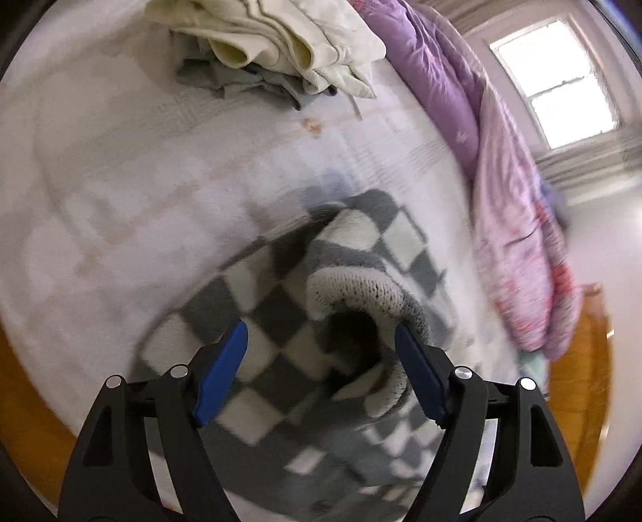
Question: How far apart, point to point, are point (x=473, y=380) and the bed located at (x=120, y=193) in cm?
Answer: 29.7 centimetres

Question: Work out how far point (x=473, y=380) is from the camera's viewpoint. Answer in cm.
Answer: 6.3 centimetres

Question: Tell me how far into the scene the bed located at (x=120, y=193) sits, measured from the camera. Answer in cm.
Answer: 17.9 centimetres

